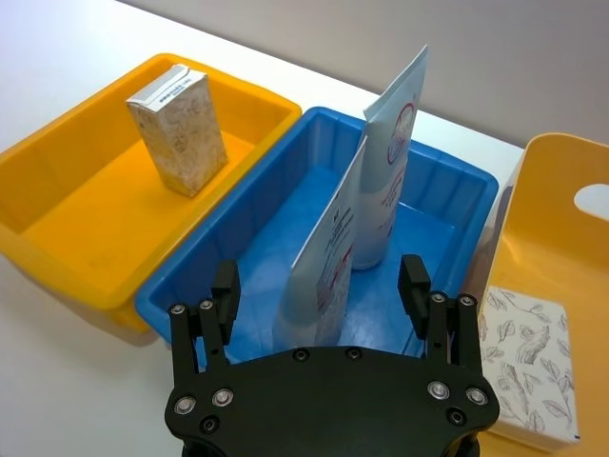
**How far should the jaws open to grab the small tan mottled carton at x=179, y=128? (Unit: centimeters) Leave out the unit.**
6.6

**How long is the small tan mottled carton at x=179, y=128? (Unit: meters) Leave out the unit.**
0.105

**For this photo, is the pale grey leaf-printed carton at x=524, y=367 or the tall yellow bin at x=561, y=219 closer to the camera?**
pale grey leaf-printed carton

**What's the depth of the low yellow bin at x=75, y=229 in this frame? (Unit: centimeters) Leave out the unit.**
33.6

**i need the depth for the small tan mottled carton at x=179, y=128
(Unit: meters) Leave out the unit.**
0.303

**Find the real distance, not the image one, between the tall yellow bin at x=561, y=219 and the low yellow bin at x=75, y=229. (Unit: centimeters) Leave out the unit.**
42.3

